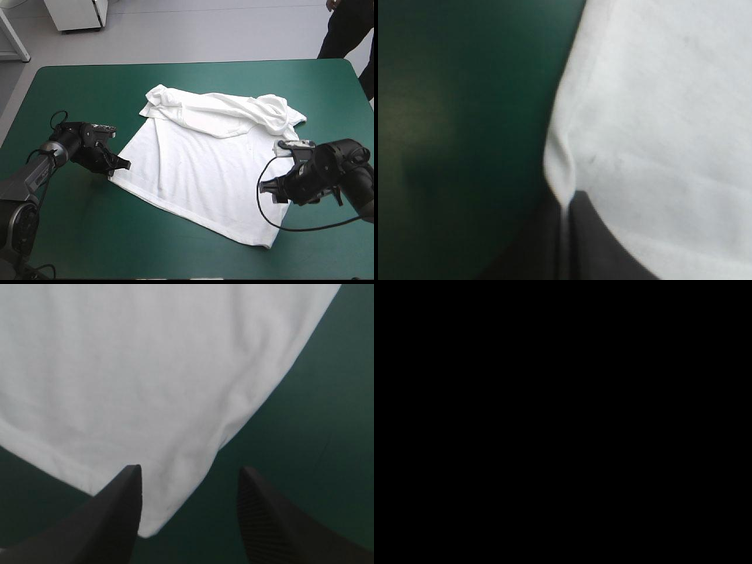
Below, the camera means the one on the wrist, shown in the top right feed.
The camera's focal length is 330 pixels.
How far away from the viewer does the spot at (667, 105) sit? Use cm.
11.6 centimeters
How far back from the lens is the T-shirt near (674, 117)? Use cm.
11.8 centimeters
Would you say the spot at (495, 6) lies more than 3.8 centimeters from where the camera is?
yes
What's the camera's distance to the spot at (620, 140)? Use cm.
11.5 centimeters
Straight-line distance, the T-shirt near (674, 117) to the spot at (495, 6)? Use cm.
7.0 centimeters
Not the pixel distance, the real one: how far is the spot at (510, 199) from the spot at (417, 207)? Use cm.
2.9 centimeters
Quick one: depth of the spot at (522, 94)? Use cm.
9.9 centimeters
